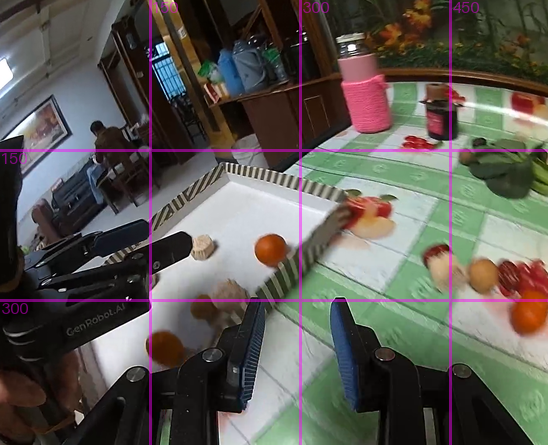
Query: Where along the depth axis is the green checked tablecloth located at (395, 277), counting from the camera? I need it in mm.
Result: 196 millimetres
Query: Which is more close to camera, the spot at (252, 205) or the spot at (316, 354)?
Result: The spot at (316, 354)
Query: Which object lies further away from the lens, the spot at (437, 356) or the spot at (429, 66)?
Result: The spot at (429, 66)
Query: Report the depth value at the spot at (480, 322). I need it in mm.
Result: 133 millimetres
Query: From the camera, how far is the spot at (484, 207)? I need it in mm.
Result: 208 millimetres
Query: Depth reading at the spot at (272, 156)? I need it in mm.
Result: 1765 millimetres
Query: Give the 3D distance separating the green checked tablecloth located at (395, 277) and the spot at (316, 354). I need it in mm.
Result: 92 millimetres
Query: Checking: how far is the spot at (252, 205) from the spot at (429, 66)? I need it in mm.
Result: 1124 millimetres
